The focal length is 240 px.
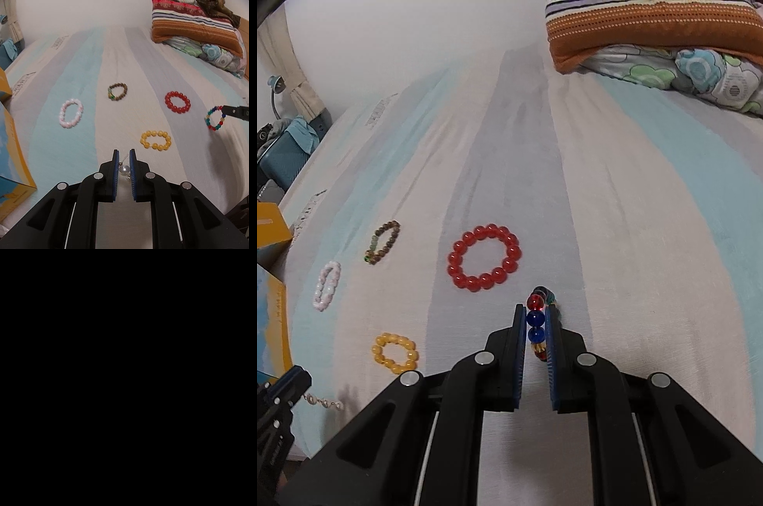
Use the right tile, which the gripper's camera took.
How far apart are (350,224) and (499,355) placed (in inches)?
15.75

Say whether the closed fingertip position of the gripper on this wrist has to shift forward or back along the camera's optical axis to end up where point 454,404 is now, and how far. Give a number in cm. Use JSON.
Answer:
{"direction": "back", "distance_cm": 7.4}

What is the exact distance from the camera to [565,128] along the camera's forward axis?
0.35 metres

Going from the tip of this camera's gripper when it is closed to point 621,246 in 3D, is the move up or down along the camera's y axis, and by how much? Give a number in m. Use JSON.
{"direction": "up", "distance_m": 0.043}

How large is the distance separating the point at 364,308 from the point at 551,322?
0.24m

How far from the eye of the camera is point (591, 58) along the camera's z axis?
0.47 metres

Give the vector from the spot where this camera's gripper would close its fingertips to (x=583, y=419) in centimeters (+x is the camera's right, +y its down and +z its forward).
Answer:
(3.4, 8.6, 1.0)

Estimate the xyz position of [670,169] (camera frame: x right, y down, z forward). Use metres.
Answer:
(0.202, -0.110, 0.243)

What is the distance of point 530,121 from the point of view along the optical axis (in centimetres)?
39.0

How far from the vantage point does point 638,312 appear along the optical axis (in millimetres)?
169

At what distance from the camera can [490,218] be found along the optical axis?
0.27 meters

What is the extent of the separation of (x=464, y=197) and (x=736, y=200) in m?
0.35

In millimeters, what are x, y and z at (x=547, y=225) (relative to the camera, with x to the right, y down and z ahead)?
(37, -27, 240)

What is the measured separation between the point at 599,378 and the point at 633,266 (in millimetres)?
156

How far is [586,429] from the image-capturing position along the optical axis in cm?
13.4

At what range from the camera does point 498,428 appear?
149mm

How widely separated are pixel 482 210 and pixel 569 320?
16.1 centimetres

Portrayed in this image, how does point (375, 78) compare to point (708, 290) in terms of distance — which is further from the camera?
point (375, 78)

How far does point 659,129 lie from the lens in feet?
0.99

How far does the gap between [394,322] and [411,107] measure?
2.432 ft

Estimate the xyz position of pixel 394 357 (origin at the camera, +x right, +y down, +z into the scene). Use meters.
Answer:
(-0.116, 0.102, 0.201)

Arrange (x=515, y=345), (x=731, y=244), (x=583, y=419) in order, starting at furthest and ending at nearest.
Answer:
(x=731, y=244)
(x=583, y=419)
(x=515, y=345)

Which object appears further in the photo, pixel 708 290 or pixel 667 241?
pixel 667 241

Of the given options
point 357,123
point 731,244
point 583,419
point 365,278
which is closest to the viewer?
point 583,419

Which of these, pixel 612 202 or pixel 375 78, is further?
pixel 375 78

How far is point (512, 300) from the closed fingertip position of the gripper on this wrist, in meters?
0.08

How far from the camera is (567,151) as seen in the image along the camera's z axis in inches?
12.13
